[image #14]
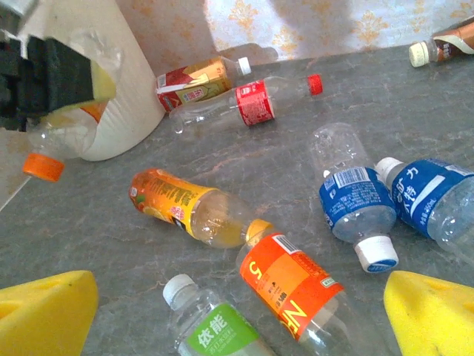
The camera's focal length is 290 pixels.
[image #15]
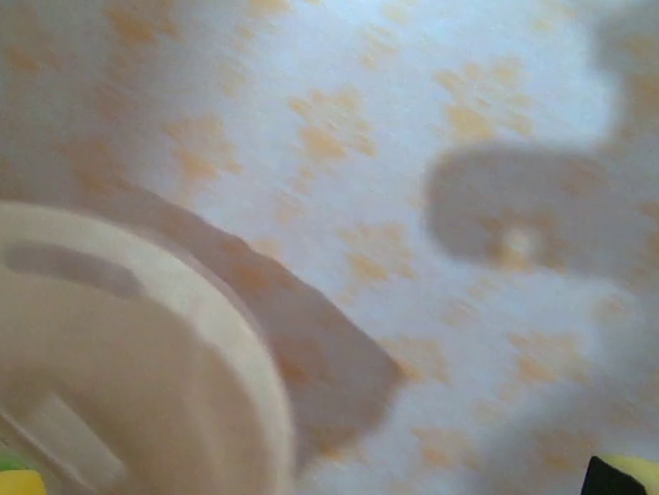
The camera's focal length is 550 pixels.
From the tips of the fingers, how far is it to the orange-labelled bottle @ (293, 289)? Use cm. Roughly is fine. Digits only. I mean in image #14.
15
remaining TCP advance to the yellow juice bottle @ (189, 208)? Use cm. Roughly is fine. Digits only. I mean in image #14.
20
